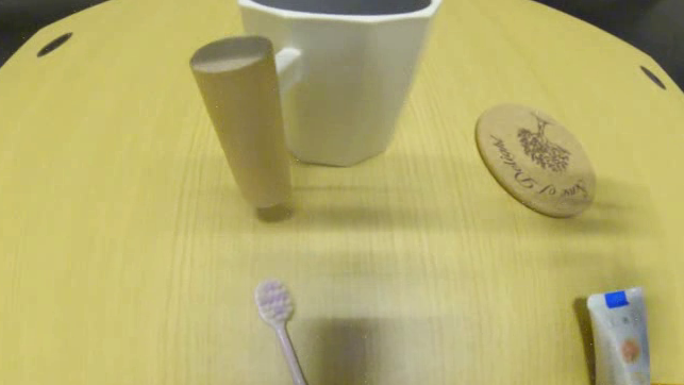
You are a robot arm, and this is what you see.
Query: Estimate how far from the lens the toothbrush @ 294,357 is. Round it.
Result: 0.13 metres
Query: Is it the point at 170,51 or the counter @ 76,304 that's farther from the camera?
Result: The point at 170,51
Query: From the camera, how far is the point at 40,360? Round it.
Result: 0.12 metres
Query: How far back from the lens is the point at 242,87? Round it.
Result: 0.09 metres
